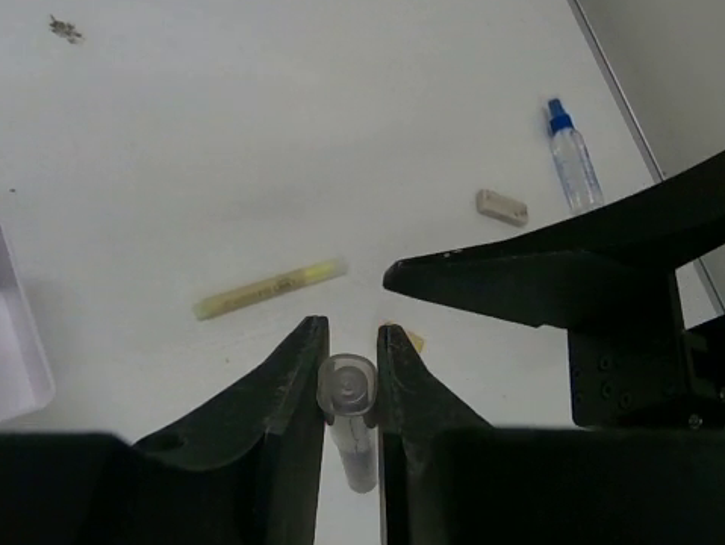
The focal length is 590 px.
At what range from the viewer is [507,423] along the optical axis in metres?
0.47

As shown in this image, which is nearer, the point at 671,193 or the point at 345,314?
the point at 671,193

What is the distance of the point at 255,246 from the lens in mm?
409

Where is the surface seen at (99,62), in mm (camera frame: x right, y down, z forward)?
(-175, -140, 393)

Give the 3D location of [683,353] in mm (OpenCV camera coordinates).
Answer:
(96, 24, 174)

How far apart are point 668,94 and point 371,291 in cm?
59.4

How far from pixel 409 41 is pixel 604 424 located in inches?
17.97

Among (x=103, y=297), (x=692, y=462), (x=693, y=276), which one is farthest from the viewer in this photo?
(x=693, y=276)

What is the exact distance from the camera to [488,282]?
193mm

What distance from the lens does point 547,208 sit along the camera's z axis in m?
0.58

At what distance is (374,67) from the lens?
524mm

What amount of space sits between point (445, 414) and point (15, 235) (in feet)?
1.07

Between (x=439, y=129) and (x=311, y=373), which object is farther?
(x=439, y=129)

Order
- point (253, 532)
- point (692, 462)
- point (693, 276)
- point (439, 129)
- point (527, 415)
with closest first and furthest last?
point (692, 462) → point (253, 532) → point (527, 415) → point (439, 129) → point (693, 276)

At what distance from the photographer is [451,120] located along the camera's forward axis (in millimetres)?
555

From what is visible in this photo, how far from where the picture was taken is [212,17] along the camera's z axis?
1.482 ft

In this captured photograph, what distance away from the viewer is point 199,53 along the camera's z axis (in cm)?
43.5

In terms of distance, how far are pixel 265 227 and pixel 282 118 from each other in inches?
3.72

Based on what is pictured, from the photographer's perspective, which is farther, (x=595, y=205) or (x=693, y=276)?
(x=693, y=276)

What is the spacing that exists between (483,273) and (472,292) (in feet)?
0.04

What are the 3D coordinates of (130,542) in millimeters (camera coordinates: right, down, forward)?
(-16, 18, 40)

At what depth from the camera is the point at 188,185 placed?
0.40 metres

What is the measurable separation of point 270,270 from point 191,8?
0.21m
